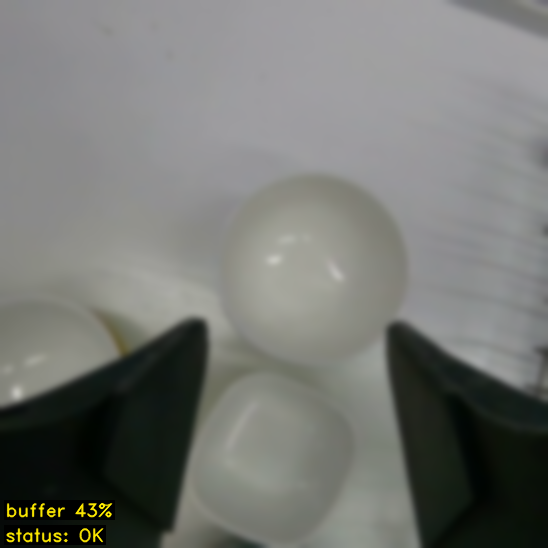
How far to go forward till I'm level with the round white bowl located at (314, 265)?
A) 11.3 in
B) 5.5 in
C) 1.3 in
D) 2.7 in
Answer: B
